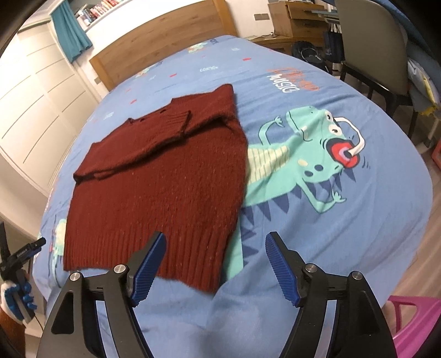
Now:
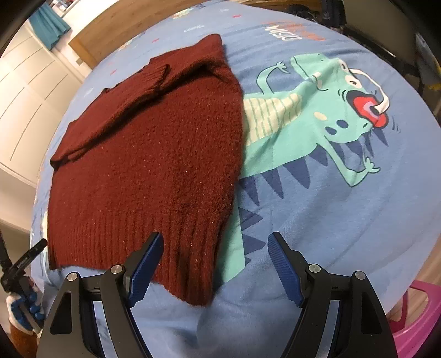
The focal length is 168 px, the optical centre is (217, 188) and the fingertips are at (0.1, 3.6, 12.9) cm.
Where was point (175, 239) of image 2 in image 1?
[196, 244]
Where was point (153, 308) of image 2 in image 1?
[168, 302]
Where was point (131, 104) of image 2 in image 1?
[161, 143]
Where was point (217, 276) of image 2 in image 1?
[223, 273]
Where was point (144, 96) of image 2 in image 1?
[172, 138]
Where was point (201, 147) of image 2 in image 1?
[217, 184]
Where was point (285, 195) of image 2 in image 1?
[272, 218]
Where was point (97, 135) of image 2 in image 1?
[129, 162]
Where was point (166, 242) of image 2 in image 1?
[188, 246]
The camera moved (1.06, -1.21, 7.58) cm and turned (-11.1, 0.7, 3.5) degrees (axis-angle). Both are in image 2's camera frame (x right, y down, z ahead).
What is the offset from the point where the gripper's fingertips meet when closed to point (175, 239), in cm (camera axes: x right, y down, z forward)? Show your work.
In image 1: (196, 244)
Lens distortion: small
With the camera's turn undone = (196, 244) rotated by (11.1, -0.7, -3.5) degrees = (197, 211)
Disparity in y = 211 - 239 = -28 px
Pixels from centre = 211 - 188 = 23 px
Depth = (focal length * move down - pixels from centre * move ahead) / disparity = (168 * (-1.21) - 23 * 7.58) / (-28) = (-203.28 - 174.34) / (-28) = -377.62 / (-28) = 13.5 cm
Right of the camera ~ -3.6 cm
Down from the camera ~ 4.3 cm
Offset = (right, down, depth) - fingertips = (-3.6, 4.3, 13.5) - (0.1, 3.6, 12.9) = (-3.7, 0.7, 0.6) cm
If I closed now, would that point be between the fingertips? maybe
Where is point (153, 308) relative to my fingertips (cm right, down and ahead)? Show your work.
In image 1: (168, 302)
Lens distortion: too large to triangulate
Estimated depth ~ 14.9 cm
Right of the camera ~ -7.4 cm
Down from the camera ~ 13.9 cm
Offset = (right, down, depth) - fingertips = (-7.4, 13.9, 14.9) - (0.1, 3.6, 12.9) = (-7.5, 10.3, 2.0) cm
If I closed now, would that point be between the fingertips? no
